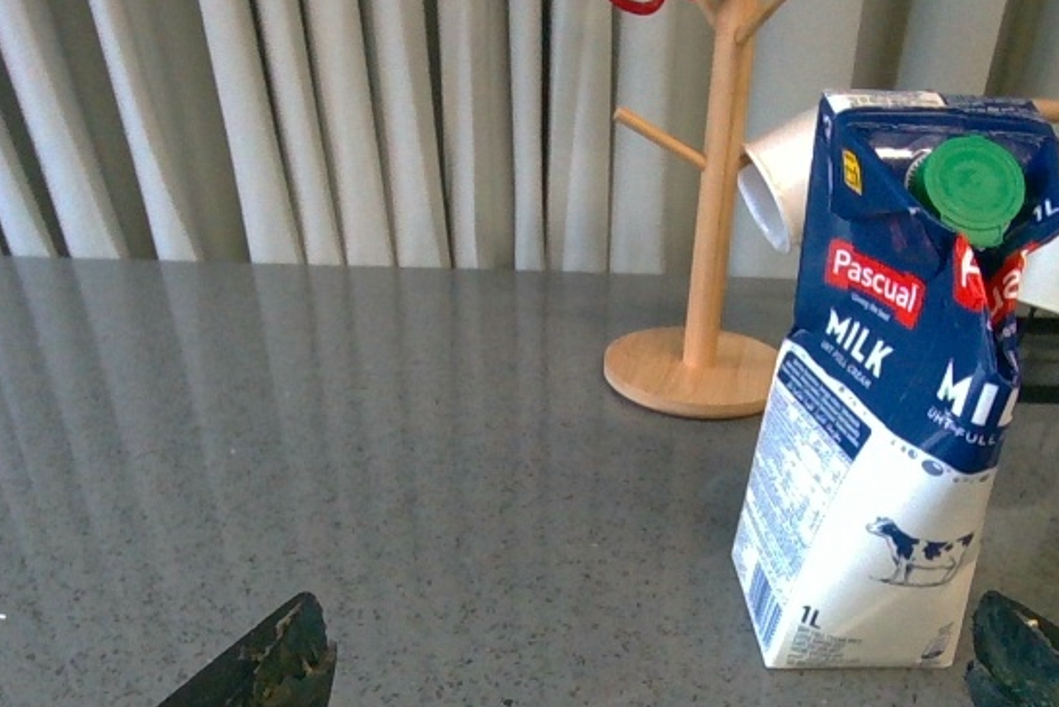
Ignore everything else; how wide is the green cap, in centimeters?
3.0 centimeters
